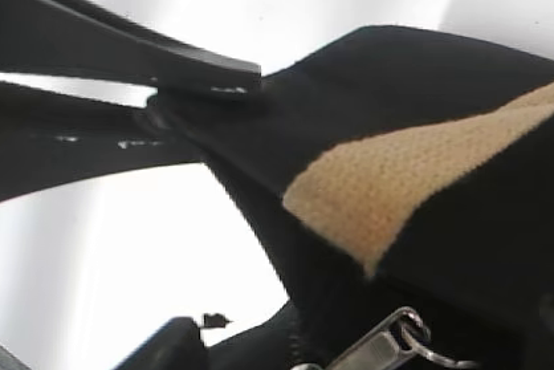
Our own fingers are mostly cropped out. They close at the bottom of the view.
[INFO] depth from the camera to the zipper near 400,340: 133 mm
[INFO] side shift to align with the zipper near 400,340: 7 mm to the right
